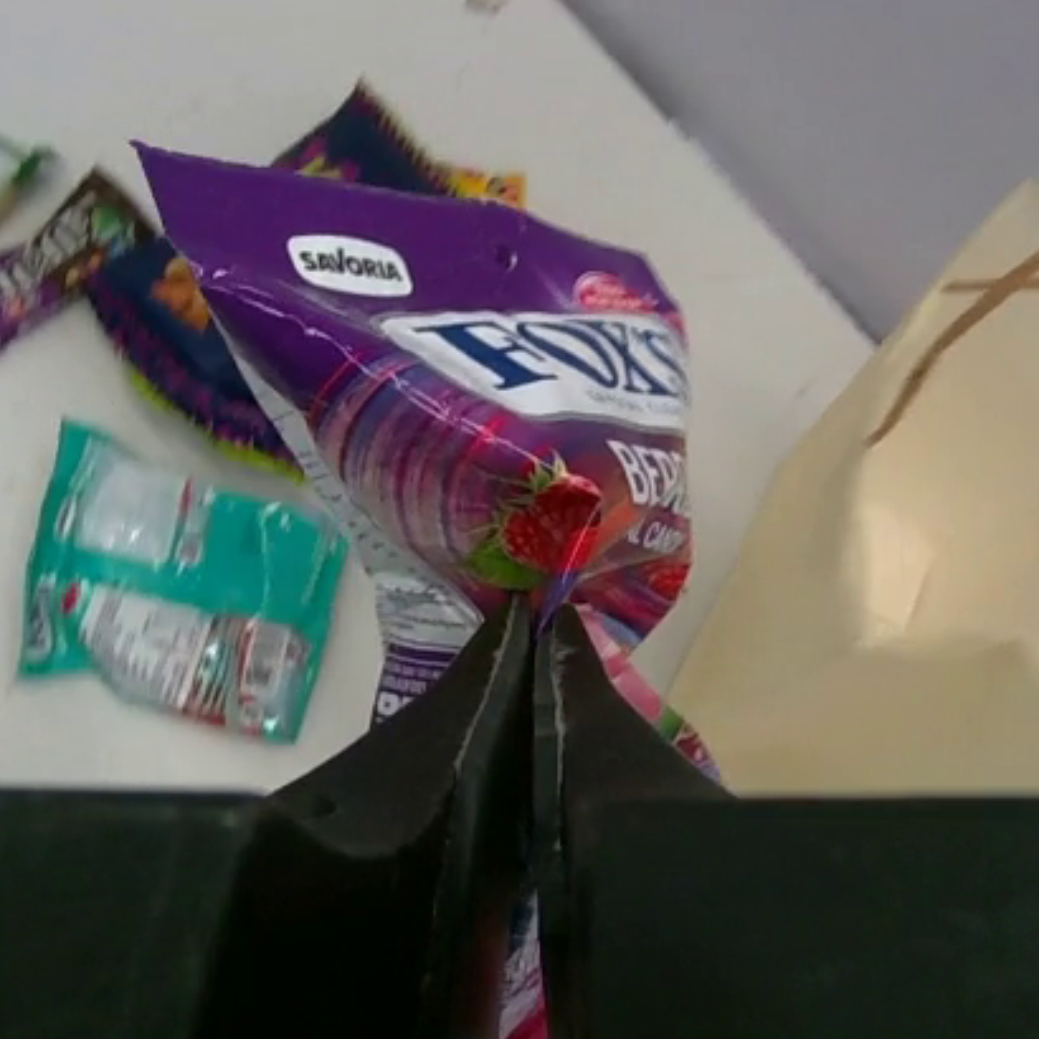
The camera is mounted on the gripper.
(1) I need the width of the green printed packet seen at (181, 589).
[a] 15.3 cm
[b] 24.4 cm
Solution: a
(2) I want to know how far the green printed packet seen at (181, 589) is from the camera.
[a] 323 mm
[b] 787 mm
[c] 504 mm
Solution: c
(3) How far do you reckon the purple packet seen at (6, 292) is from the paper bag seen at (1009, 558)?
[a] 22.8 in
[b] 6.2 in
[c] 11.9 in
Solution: a
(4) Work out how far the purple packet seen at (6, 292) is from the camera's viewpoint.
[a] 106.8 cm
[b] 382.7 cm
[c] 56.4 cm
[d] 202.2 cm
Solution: c
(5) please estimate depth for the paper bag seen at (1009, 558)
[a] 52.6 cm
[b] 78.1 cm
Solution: a
